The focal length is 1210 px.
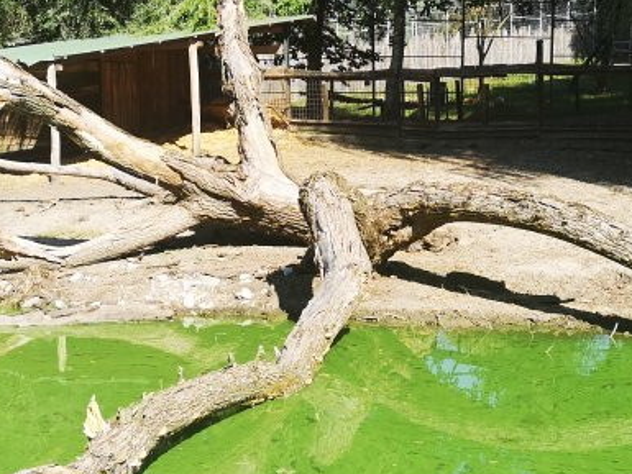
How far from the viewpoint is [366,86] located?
24689 millimetres

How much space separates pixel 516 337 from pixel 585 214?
989 millimetres

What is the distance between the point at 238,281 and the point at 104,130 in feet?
5.46

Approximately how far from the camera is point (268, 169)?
979 centimetres

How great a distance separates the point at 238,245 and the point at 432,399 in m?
3.51

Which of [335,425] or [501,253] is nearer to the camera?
[335,425]

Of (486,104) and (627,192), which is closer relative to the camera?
(627,192)

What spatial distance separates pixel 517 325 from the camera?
8.49 meters

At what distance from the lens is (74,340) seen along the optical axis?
873 cm

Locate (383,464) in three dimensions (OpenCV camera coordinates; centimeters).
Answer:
(34, 114, 599)

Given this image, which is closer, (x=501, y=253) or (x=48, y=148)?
(x=501, y=253)

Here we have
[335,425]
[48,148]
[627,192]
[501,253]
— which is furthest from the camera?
[48,148]

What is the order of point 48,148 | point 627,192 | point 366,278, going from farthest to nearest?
1. point 48,148
2. point 627,192
3. point 366,278

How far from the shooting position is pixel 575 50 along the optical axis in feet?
83.8

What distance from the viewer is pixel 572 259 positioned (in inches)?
376

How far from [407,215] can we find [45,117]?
3.14m

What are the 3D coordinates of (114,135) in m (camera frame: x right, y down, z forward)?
(-1.61, -0.81, 9.82)

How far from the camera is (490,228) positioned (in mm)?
10616

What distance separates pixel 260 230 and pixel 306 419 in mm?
3344

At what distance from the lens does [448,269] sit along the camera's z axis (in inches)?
383

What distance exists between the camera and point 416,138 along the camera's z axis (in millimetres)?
17373

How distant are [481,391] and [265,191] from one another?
121 inches

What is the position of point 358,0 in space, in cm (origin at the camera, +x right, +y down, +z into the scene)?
(73, -399, 2055)
